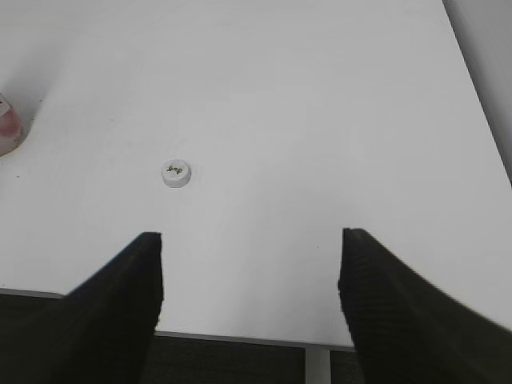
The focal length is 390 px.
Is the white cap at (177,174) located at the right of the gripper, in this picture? No.
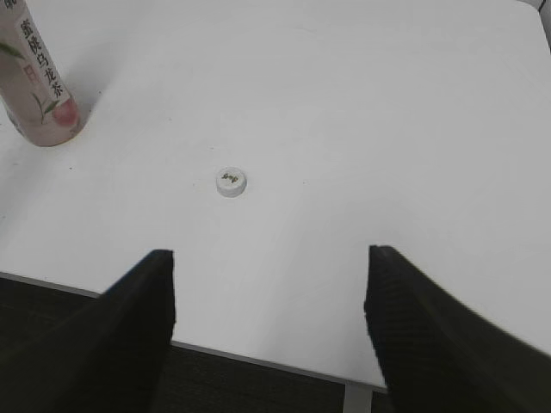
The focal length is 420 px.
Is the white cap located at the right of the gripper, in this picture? No.
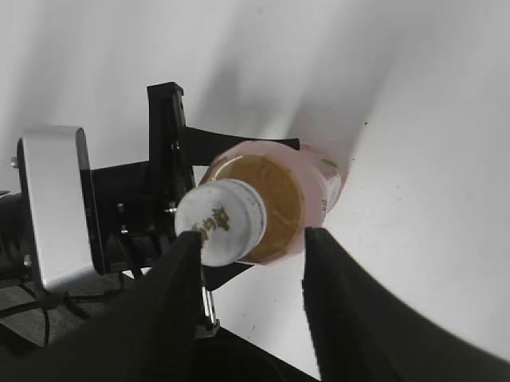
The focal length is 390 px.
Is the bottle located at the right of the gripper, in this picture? Yes.
